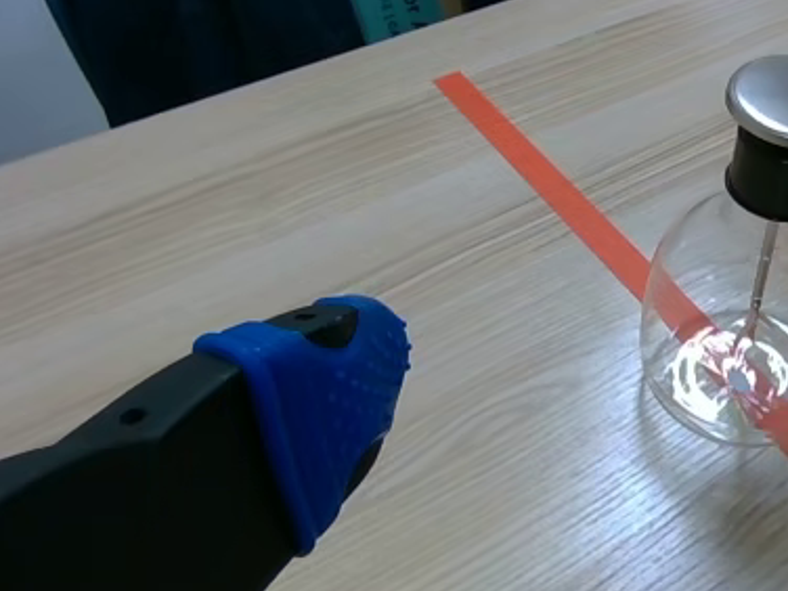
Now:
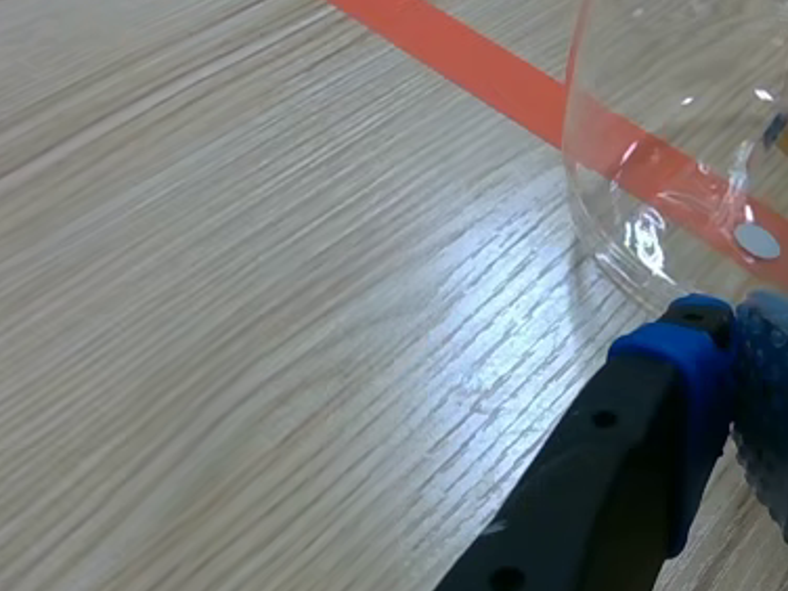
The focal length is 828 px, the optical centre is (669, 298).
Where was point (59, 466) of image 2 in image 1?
[402, 425]
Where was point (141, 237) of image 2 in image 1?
[447, 328]
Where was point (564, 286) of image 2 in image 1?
[634, 387]
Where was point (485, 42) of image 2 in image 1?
[629, 245]
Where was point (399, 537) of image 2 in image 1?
[532, 486]
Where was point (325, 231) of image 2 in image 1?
[528, 339]
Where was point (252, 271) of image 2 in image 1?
[492, 353]
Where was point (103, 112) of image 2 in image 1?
[438, 259]
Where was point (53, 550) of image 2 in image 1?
[397, 459]
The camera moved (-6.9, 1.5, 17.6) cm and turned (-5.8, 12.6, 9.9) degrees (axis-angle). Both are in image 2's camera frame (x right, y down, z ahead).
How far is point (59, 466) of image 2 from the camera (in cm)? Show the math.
In image 1: (402, 425)
Lens distortion: too large to triangulate
Depth by eye ≈ 15.1 cm
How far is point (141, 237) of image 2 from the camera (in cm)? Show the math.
In image 1: (447, 328)
Lens distortion: small
Without the rotation = (447, 328) rotated by (5.8, -12.6, -9.9) degrees = (239, 301)
Disparity in x = 239 - 141 = 98 px
Pixels from centre = 239 - 669 = -430 px
Depth = (focal length * move right - pixels from centre * move ahead) / disparity = (828 * (-6.9) - (-430) * 17.6) / 98 = (-5713.2 - (-7568)) / 98 = 1854.8 / 98 = 18.9 cm
